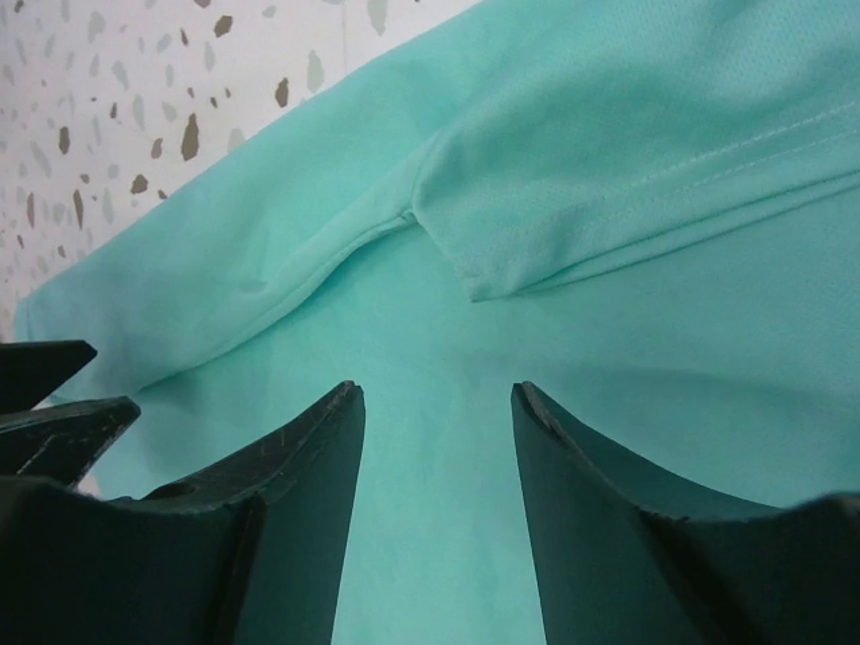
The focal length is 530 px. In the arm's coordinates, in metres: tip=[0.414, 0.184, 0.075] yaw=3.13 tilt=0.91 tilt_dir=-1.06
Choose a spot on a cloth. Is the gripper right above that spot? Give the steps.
Cloth: at (589, 200)
Where the gripper would land: (519, 362)
Error right in the image ≈ 0.025 m
Error up in the image ≈ 0.057 m
Image right, in the arm's axes = (cos(yaw), sin(yaw)) = (cos(3.13), sin(3.13)) = (-1.000, 0.012)
Image up, in the arm's axes = (-sin(yaw), cos(yaw)) = (-0.012, -1.000)
Move = error right × image right + error up × image up = 0.025 × (-1.000, 0.012) + 0.057 × (-0.012, -1.000) = (-0.026, -0.057) m
Goal = tip + move = (0.414, 0.184) + (-0.026, -0.057) = (0.388, 0.127) m
Length of the move = √((-0.026)² + (-0.057)²) = 0.063 m
Lined up (within 0.02 m)? 0.063 ≥ 0.02, so no
